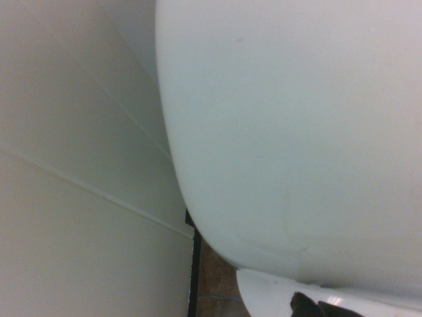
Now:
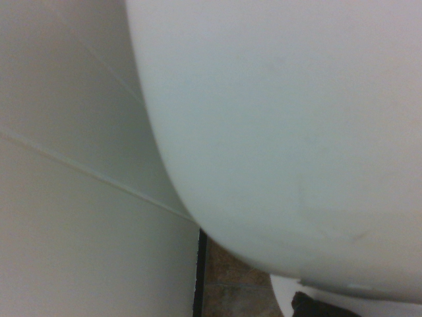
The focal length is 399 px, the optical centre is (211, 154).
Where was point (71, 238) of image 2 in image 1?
[85, 253]
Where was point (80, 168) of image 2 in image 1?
[93, 190]
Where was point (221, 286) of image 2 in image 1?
[214, 298]
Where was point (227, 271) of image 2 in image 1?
[219, 283]
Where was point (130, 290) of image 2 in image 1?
[132, 300]
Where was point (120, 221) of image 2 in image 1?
[125, 237]
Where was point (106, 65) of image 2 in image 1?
[115, 99]
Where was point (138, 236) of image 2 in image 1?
[139, 250]
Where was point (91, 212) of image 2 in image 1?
[101, 230]
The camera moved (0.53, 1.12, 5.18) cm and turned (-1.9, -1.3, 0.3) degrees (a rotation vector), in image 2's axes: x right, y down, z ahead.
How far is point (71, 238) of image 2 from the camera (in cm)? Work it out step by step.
Same point in image 1: (85, 253)
Lens distortion: small
With the camera's turn undone = (85, 253) rotated by (1.9, 1.3, -0.3) degrees = (96, 239)
Parallax in x = 96 − 71 = 25 px
Pixels from centre = 96 − 211 = -115 px
Depth = (focal length × move right − pixels from centre × move ahead) / parallax = (399 × 0.53 − (-115) × 5.18) / 25 = (211.47 − (-595.7)) / 25 = 807.17 / 25 = 32.3 cm
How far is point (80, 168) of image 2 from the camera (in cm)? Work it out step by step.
Same point in image 1: (93, 190)
Lens distortion: small
With the camera's turn undone = (93, 190) rotated by (1.9, 1.3, -0.3) degrees = (103, 177)
Parallax in x = 103 − 80 = 23 px
Pixels from centre = 103 − 211 = -108 px
Depth = (focal length × move right − pixels from centre × move ahead) / parallax = (399 × 0.53 − (-108) × 5.18) / 23 = (211.47 − (-559.44)) / 23 = 770.91 / 23 = 33.5 cm
